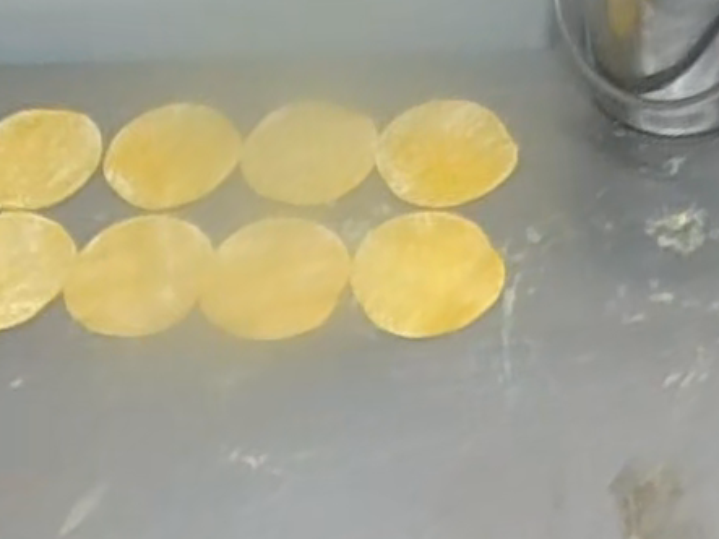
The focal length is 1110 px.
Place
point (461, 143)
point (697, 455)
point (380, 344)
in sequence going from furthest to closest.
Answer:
point (461, 143) → point (380, 344) → point (697, 455)

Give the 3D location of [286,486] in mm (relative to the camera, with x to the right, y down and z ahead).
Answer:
(-36, 106, 550)

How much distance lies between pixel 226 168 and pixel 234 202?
0.088ft

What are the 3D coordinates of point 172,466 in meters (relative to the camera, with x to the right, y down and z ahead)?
(-0.093, 0.098, 0.561)

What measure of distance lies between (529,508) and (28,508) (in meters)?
0.25

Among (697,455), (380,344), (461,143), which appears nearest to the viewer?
(697,455)

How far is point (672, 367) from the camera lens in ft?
1.84

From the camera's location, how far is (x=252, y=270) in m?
0.63

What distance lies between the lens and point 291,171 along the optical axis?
2.197 ft

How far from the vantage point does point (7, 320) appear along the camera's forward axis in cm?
63.6

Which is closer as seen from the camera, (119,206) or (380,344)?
(380,344)

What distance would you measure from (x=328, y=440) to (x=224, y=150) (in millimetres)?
211

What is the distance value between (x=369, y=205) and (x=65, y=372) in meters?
0.19

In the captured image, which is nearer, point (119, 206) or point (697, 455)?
point (697, 455)

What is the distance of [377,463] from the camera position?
0.55 meters

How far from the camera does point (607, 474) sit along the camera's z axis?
53.5cm

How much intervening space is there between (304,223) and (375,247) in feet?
0.15

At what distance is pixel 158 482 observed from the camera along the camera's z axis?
1.830 feet

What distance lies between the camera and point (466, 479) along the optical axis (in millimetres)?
540

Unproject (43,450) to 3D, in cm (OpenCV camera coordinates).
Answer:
(-16.1, 9.2, 58.0)

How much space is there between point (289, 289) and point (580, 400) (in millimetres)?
172

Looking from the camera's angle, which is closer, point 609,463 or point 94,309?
point 609,463

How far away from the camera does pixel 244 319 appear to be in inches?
24.15
